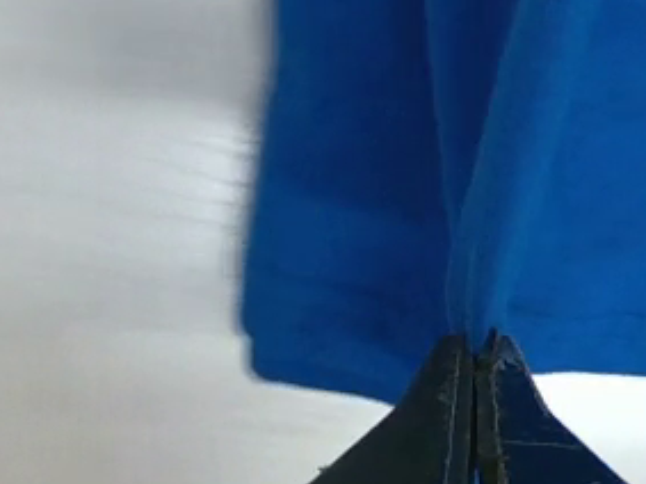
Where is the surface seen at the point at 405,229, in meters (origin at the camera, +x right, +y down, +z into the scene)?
(0.018, -0.003, 0.188)

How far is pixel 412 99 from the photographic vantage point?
6.87 inches

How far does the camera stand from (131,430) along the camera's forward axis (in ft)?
0.720

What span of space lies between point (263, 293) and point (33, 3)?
0.237ft

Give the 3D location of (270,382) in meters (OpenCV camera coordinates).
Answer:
(-0.012, 0.033, 0.212)

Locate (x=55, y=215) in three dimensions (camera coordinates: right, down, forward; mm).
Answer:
(-53, -5, 191)

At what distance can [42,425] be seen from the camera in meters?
0.217

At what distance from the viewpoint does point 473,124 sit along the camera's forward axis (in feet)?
0.560

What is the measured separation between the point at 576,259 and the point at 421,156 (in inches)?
1.71

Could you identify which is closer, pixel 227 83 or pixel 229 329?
pixel 227 83

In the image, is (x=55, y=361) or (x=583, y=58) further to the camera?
(x=55, y=361)

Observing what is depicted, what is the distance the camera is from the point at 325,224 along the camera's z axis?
0.189 meters

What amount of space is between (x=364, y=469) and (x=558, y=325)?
12.0cm

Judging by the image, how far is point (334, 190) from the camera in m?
0.185

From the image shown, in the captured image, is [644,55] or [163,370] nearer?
[644,55]

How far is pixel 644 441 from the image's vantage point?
0.229 meters

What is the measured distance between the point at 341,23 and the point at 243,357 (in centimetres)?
8.2

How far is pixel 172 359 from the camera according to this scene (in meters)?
0.209

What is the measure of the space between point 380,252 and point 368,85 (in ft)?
0.122

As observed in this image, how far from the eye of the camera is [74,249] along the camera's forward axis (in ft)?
0.639

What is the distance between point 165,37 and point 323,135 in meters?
0.034
